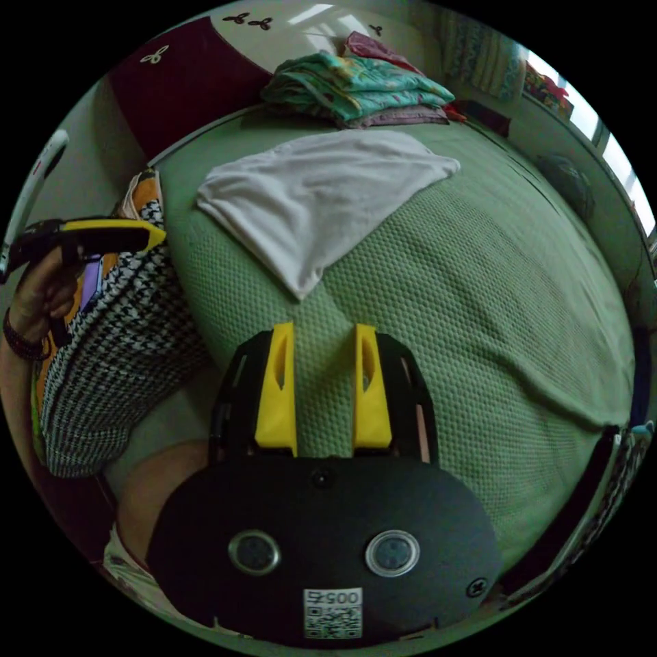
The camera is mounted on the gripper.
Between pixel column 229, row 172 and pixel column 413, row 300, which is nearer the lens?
pixel column 413, row 300
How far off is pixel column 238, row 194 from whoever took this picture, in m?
about 0.216m
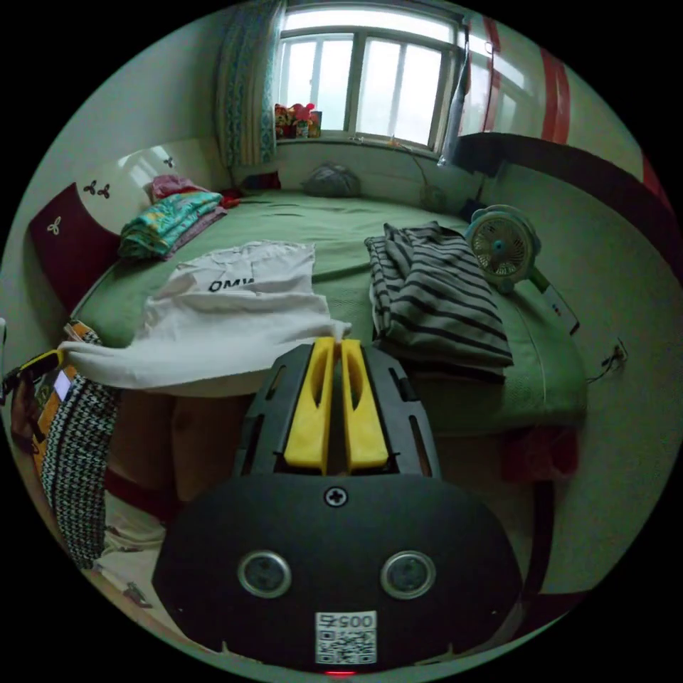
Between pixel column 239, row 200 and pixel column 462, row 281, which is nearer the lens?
pixel column 462, row 281
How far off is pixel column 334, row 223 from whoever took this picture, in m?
about 0.830m
